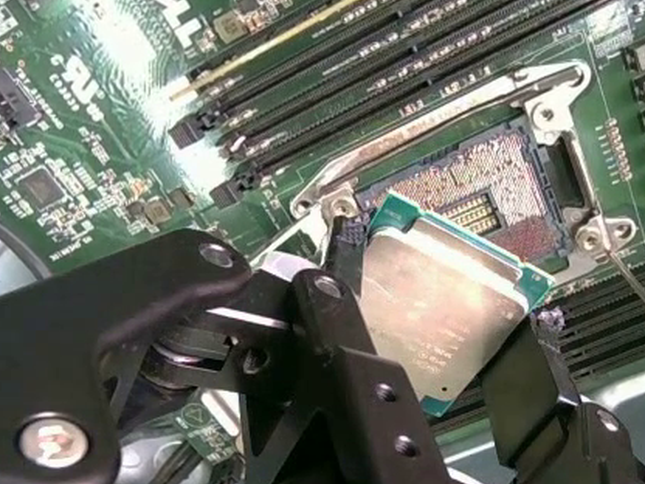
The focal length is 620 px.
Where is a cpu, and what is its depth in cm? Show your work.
Location: (442, 307)
Edges: (366, 233), (497, 351)
Apparent size = sqrt((497 - 366)**2 + (351 - 233)**2) = 176 px
Real size ~ 4.4 cm
Depth = focal length * real size / apparent size = 620 * 4.4 / 176 = 15.5 cm
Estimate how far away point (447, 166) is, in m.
0.196
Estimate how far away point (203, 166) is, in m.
0.196
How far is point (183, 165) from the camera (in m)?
0.196
